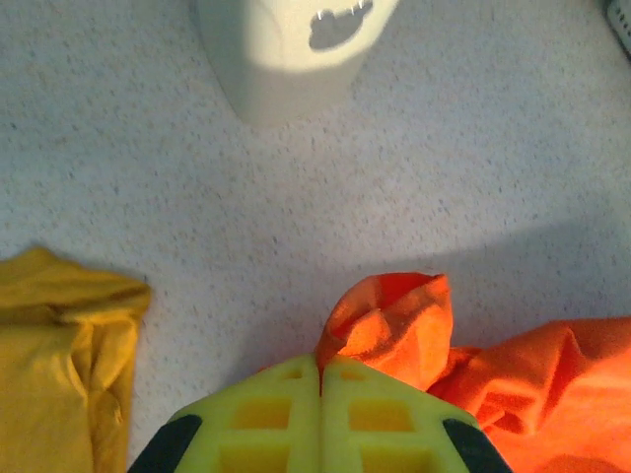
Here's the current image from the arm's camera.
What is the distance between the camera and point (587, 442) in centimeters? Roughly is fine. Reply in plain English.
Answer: As far as I can tell, point (587, 442) is 28 cm from the camera.
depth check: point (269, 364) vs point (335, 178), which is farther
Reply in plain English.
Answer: Depth comparison of point (269, 364) and point (335, 178): the farther is point (335, 178).
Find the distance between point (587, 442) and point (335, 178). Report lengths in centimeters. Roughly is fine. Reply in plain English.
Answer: The estimated distance from point (335, 178) to point (587, 442) is 29 cm.
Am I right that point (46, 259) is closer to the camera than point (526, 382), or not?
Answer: No
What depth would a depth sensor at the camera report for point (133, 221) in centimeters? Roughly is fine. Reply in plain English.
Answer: Measured from the camera, point (133, 221) is 31 cm away.
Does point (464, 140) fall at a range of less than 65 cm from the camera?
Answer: Yes
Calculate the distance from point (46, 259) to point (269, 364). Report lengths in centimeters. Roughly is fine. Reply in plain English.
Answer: Between point (46, 259) and point (269, 364), the distance is 19 cm.
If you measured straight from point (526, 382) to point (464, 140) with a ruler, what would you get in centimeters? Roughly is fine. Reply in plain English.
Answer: Point (526, 382) and point (464, 140) are 25 cm apart.
